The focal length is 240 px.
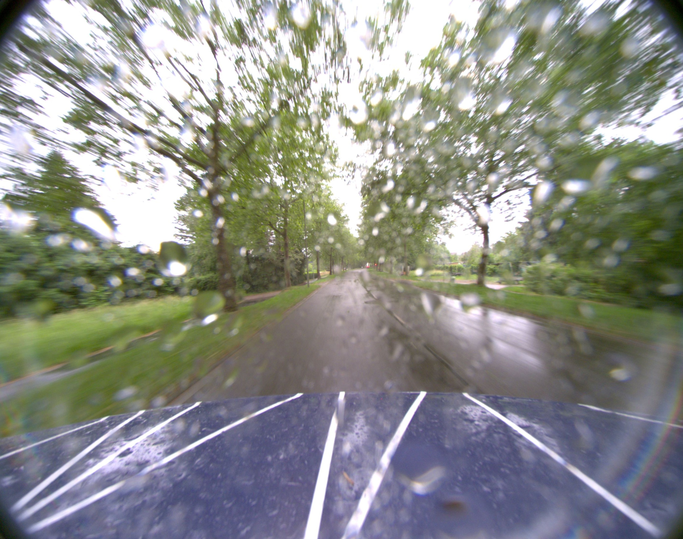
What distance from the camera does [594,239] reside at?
13.2 meters

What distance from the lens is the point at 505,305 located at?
27.7 feet

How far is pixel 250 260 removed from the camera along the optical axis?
3220cm

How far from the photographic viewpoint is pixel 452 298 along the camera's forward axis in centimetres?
1228

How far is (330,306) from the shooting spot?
11062 mm

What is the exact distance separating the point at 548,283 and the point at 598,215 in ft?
25.5

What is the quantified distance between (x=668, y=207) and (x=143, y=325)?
23225 mm

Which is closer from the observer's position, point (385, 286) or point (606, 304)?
point (606, 304)

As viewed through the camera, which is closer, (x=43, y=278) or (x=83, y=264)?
(x=43, y=278)

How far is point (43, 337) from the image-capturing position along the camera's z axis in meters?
9.47

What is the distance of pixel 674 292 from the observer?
11.2 m

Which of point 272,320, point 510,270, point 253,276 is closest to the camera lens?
point 272,320

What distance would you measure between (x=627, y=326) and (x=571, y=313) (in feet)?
5.13

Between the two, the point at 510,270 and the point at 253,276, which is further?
the point at 510,270

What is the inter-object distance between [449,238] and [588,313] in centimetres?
3073

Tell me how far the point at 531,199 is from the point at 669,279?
4015cm

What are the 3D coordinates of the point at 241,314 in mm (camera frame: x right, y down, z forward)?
(-3774, 1575, 8933)

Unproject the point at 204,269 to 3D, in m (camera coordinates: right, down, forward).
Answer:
(-19.69, -0.45, 34.07)

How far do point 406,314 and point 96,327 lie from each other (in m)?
13.8

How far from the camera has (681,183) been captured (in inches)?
369

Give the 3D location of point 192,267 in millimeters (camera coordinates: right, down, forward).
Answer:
(-21728, -699, 34640)

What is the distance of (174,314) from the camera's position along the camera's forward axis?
14.8m

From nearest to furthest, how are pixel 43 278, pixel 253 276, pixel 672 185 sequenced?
1. pixel 672 185
2. pixel 43 278
3. pixel 253 276
